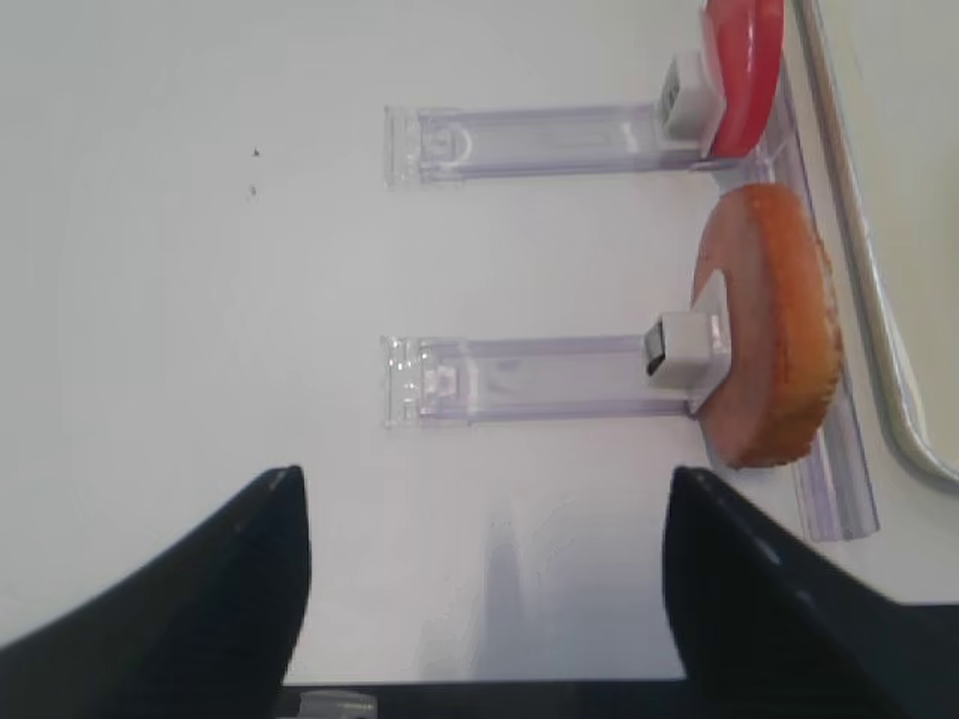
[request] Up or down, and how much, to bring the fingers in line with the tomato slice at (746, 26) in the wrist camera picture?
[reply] 7.4 centimeters up
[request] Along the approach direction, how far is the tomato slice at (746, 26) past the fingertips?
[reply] about 19.2 centimeters
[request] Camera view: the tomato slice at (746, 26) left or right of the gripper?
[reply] right
